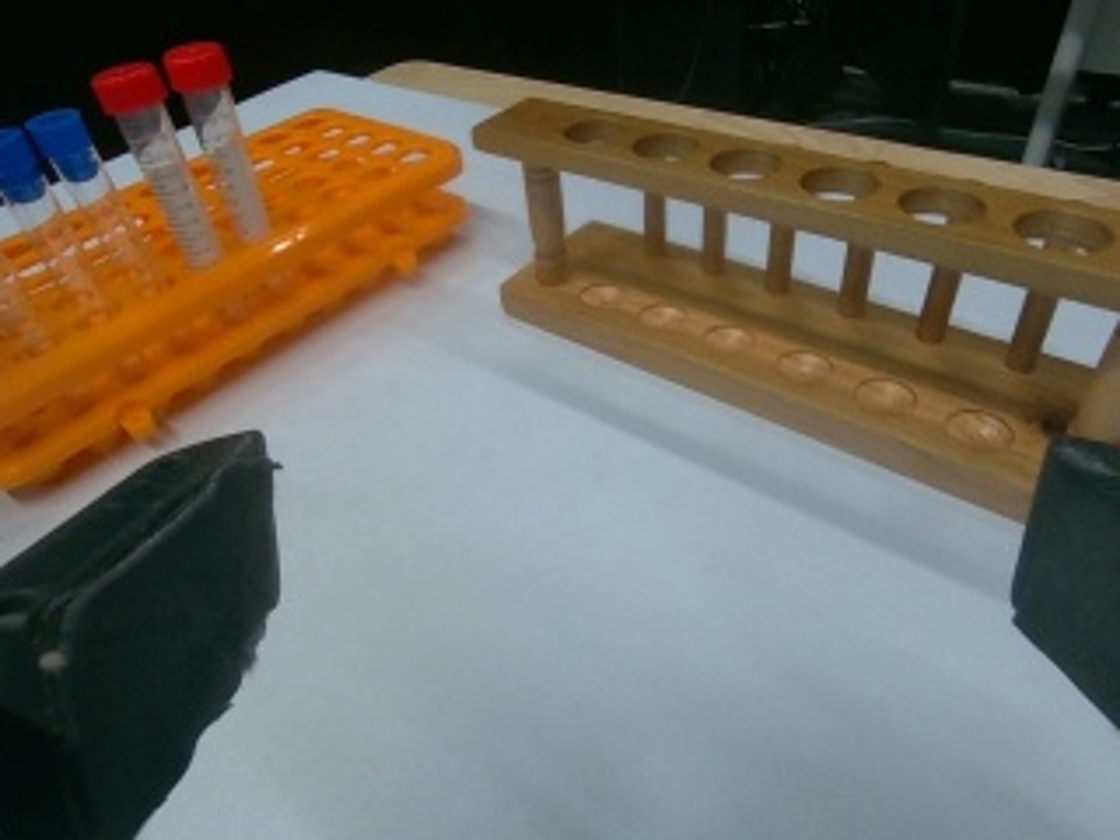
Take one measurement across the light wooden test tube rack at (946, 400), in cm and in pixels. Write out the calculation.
Physical span ≈ 8.9 cm
Edge pixels: (829, 439), (887, 165)
Span in pixels = sqrt((887 - 829)^2 + (439 - 165)^2) = 280 px
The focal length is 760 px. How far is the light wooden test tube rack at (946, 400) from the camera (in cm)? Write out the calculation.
Depth = focal length * physical span / span in pixels = 760 * 8.9 / 280 = 24.2 cm
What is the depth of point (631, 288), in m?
0.319
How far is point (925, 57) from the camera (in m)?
1.546
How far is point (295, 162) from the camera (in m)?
0.374
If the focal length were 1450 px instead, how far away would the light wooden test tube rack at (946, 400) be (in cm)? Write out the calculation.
Depth = focal length * physical span / span in pixels = 1450 * 8.9 / 280 = 46.1 cm
